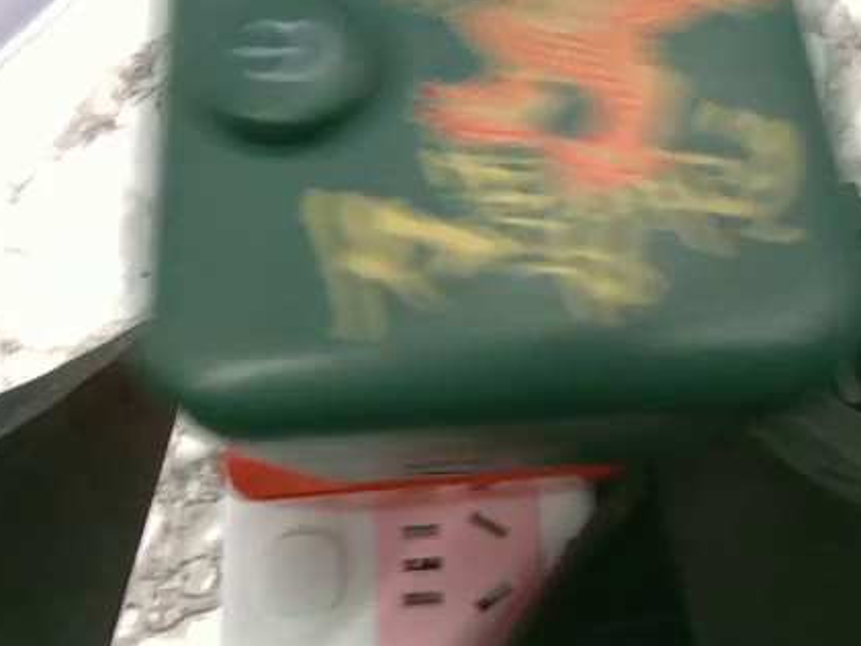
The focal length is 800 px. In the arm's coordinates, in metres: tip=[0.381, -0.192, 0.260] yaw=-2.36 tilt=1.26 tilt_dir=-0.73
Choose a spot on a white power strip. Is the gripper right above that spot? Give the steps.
White power strip: pixel (360, 612)
Spot straight below the gripper: (417, 339)
Gap right in the picture ≈ -0.020 m
Gap up in the picture ≈ -0.048 m
Picture right, in the arm's axes = (cos(yaw), sin(yaw)) = (cos(-2.36), sin(-2.36)) = (-0.710, -0.704)
Picture up, in the arm's axes = (-sin(yaw), cos(yaw)) = (0.704, -0.710)
Move = gap right * picture right + gap up * picture up = -0.020 * (-0.710, -0.704) + (-0.048) * (0.704, -0.710) = (-0.020, 0.048) m
Target = tip + move = (0.381, -0.192) + (-0.020, 0.048) = (0.361, -0.144) m
Distance to move = sqrt((-0.020)^2 + 0.048^2) = 0.052 m
Lined up (within 0.02 m)? 0.052 >= 0.02, so no
